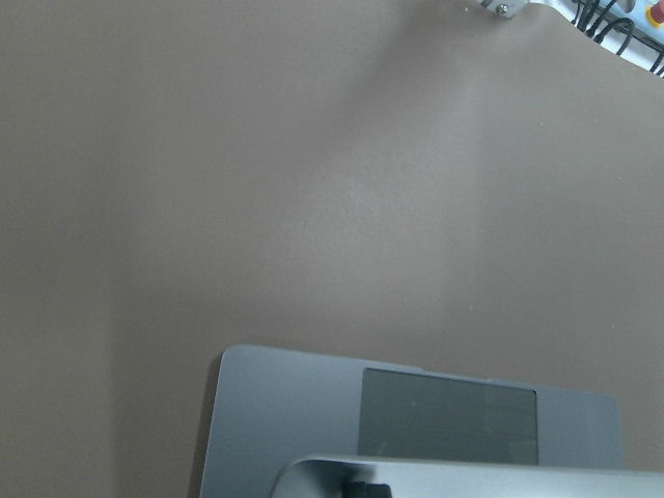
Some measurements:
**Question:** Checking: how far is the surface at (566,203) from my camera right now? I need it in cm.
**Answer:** That's 41.0 centimeters.

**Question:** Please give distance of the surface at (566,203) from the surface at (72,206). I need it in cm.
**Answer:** About 37.1 centimeters apart.

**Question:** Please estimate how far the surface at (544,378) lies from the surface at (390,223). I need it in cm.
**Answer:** That's roughly 16.2 centimeters.

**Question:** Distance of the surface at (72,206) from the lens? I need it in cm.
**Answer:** Looks like 25.2 centimeters.

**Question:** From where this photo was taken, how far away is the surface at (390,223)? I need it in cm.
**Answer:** Roughly 33.1 centimeters from the viewpoint.

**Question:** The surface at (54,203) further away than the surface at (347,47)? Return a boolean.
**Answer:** False

